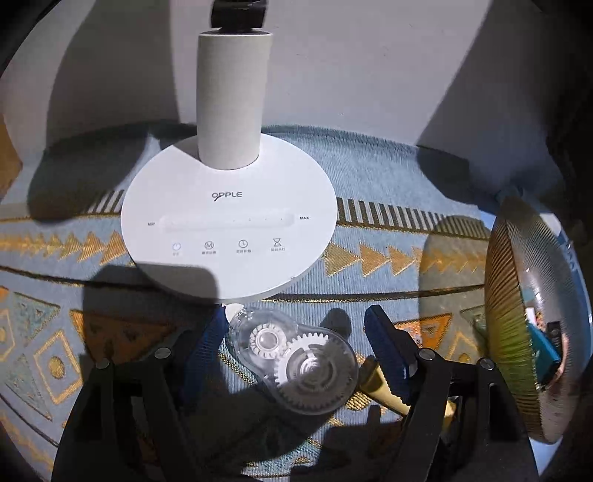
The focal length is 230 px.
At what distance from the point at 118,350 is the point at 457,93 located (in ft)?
1.224

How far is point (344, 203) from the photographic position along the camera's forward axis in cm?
18.7

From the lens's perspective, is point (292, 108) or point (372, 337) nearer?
point (372, 337)

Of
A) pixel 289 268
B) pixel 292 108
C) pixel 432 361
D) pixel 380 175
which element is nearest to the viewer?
pixel 432 361

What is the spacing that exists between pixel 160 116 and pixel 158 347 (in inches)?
8.65

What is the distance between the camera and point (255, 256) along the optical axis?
127 millimetres

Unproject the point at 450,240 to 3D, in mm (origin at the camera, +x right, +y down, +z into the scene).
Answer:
(162, -8, 195)

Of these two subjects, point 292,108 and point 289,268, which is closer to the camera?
point 289,268

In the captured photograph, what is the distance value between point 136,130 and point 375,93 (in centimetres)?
25.6

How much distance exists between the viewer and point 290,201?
15.3 centimetres

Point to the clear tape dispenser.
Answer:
(297, 362)

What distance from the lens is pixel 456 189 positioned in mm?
242

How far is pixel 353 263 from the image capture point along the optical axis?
15.7cm

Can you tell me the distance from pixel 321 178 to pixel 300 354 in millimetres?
127

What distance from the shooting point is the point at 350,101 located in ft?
0.616

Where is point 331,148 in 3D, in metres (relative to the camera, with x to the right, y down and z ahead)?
(0.040, -0.104, 0.221)

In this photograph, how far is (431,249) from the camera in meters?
0.182

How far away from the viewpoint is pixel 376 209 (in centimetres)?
19.1
